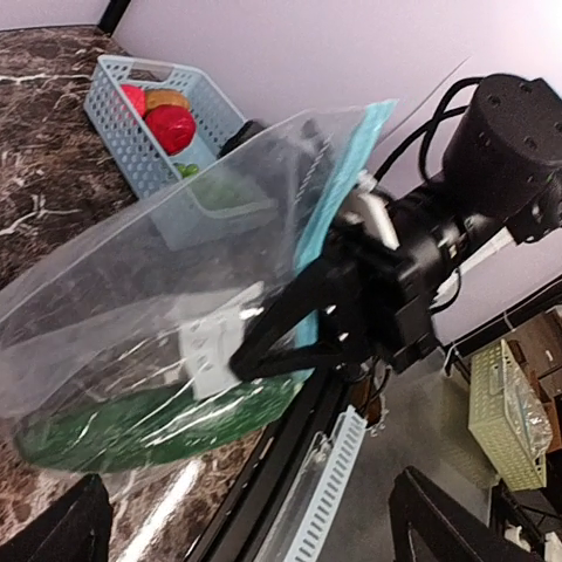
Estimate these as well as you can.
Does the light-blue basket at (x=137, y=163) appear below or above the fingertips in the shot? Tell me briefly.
In the shot, the light-blue basket at (x=137, y=163) is above the fingertips.
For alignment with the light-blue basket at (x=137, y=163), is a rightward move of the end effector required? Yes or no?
no
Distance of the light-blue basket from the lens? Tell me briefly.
45.3 cm.
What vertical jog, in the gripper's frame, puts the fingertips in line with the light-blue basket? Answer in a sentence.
That's 3.3 cm up, gripper frame.
